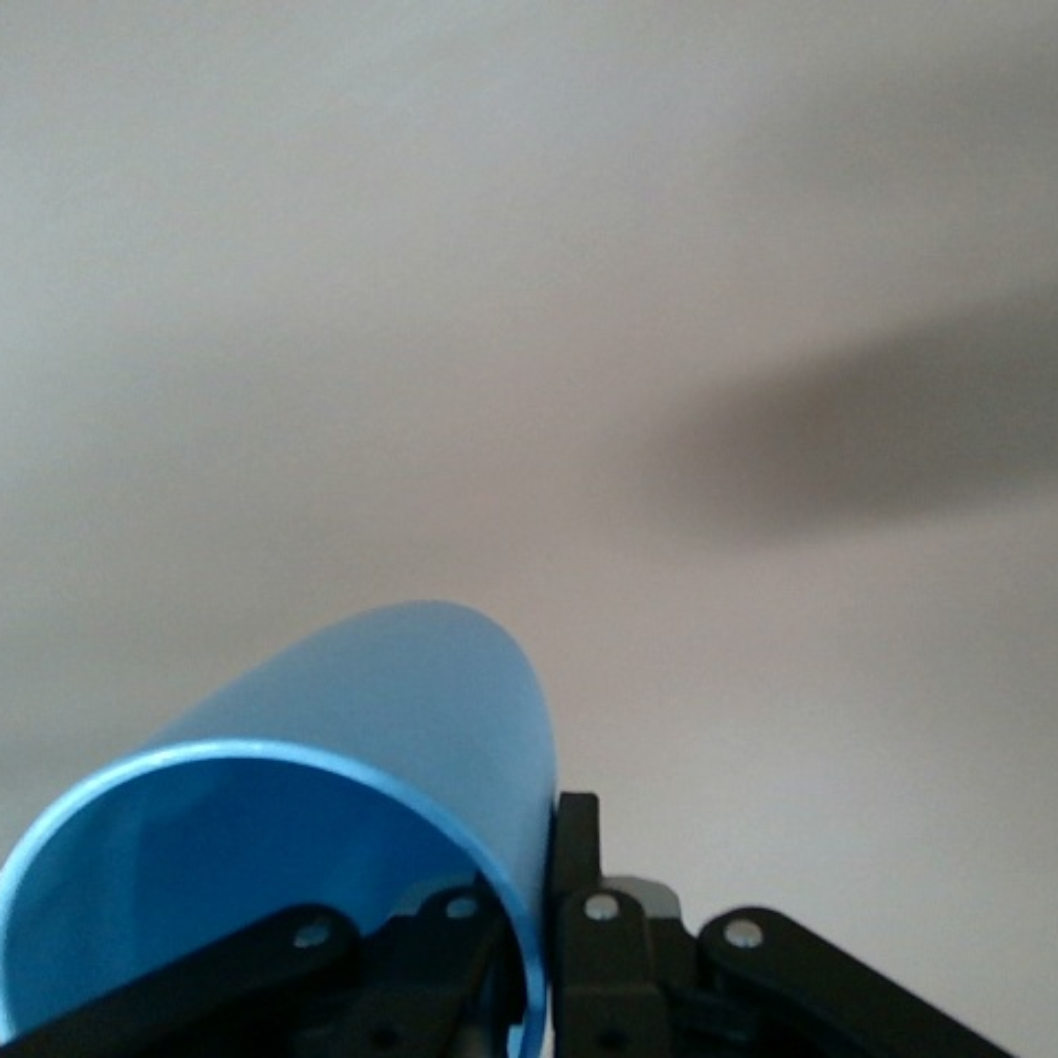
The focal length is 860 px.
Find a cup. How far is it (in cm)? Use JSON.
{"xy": [369, 772], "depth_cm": 10.5}
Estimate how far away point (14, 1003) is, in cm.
11.5
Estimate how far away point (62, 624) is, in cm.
46.3
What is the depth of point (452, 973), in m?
0.101
